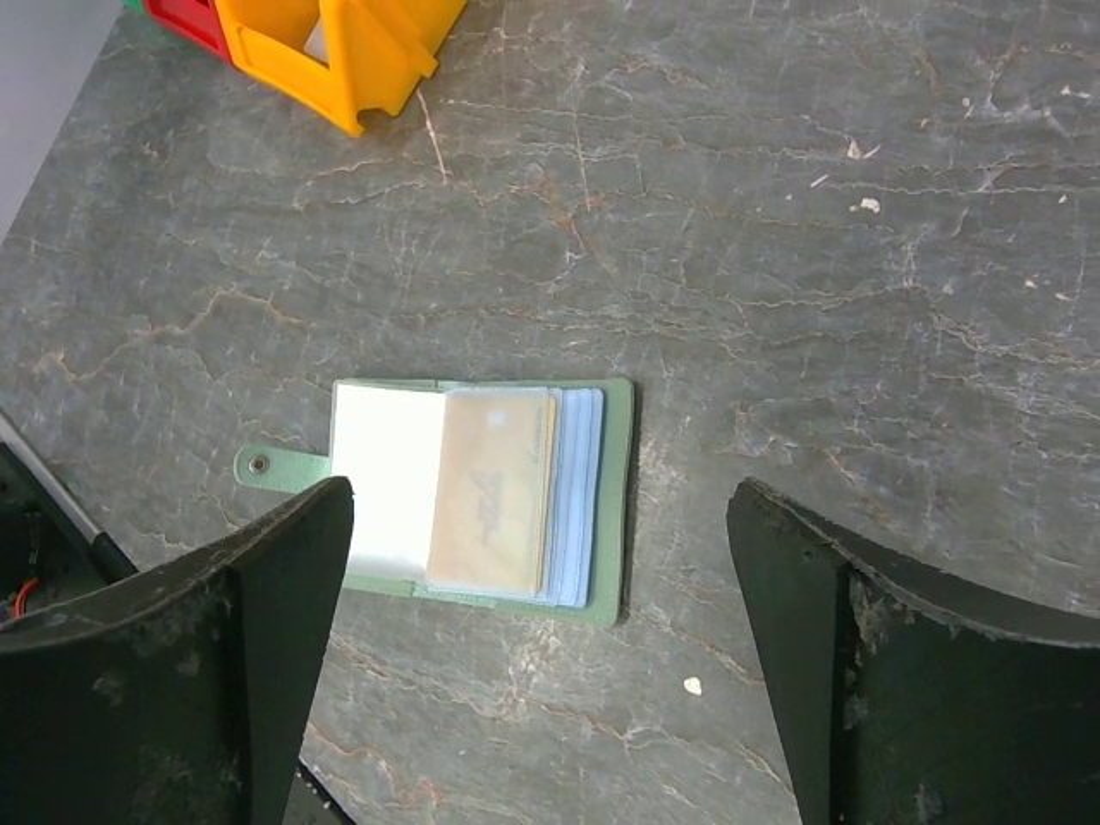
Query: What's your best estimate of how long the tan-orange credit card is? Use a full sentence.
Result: The true length of the tan-orange credit card, not its pixel size, is 8.8 centimetres.
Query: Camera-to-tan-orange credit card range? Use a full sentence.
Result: In this image, the depth of the tan-orange credit card is roughly 30.0 centimetres.
